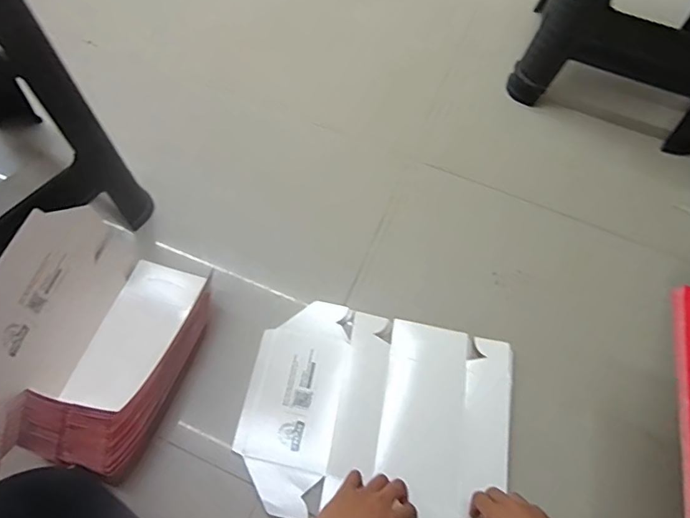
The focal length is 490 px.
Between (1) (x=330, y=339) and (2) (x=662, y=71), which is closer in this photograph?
(1) (x=330, y=339)

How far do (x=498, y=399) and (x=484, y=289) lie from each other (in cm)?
18.1

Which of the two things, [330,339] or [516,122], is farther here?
[516,122]

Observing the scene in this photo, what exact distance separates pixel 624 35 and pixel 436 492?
792 mm

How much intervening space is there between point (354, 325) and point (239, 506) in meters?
0.280

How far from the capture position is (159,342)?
602 millimetres

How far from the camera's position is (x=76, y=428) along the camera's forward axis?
54.8cm

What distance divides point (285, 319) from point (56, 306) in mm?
302

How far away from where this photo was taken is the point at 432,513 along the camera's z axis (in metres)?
0.627

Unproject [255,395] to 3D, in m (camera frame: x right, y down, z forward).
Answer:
(-0.123, 0.185, 0.665)

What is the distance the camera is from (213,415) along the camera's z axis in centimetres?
64.9

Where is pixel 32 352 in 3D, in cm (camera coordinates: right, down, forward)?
(-37.2, 11.1, 56.1)

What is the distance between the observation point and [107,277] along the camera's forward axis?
27.02 inches

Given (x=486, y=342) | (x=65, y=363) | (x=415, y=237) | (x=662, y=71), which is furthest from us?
(x=662, y=71)

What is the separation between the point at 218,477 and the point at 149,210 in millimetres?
434

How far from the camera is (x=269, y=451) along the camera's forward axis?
632 mm

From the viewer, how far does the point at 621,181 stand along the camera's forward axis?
96.6cm

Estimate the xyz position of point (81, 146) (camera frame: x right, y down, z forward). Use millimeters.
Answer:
(-346, -147, 619)

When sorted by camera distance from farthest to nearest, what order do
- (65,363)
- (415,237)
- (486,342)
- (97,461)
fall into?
(415,237) > (486,342) > (65,363) > (97,461)

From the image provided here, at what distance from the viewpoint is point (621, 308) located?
0.756 meters

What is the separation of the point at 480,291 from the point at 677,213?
40.8 cm

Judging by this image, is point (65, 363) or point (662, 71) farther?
point (662, 71)

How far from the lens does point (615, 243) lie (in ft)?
2.527
